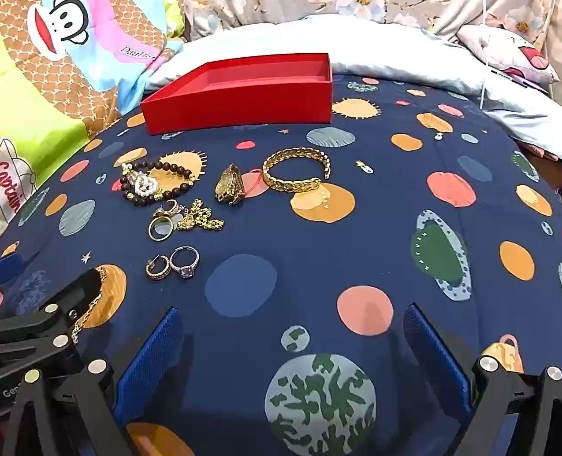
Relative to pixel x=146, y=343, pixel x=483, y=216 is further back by 9 centimeters.
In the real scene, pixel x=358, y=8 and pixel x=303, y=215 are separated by 124 centimeters, point to point.
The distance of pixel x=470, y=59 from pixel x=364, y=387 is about 113 centimeters.
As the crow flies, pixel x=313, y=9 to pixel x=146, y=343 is 135 centimeters.
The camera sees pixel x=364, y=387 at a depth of 11 centimeters.
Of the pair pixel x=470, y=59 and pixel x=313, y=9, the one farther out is pixel x=313, y=9.
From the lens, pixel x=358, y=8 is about 89 centimeters away.
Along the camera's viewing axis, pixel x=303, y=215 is 19 centimeters out.
